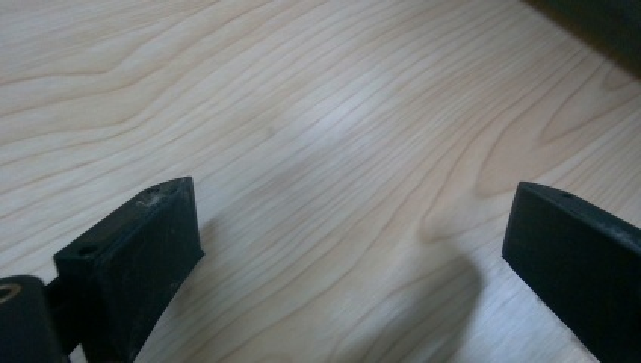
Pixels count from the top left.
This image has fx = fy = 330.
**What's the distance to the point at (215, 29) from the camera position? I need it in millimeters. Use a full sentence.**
In this image, the depth of the point at (215, 29) is roughly 136 millimeters.

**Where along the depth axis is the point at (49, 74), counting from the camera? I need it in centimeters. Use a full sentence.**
Seen from the camera, the point at (49, 74) lies at a depth of 11.9 centimeters.

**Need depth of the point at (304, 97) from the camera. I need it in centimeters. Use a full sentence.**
From the viewpoint of this photo, the point at (304, 97) is 12.5 centimeters away.

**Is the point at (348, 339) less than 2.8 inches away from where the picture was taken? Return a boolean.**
false

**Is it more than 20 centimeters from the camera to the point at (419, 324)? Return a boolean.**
false

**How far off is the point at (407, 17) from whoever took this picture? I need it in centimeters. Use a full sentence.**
The camera is separated from the point at (407, 17) by 15.1 centimeters.

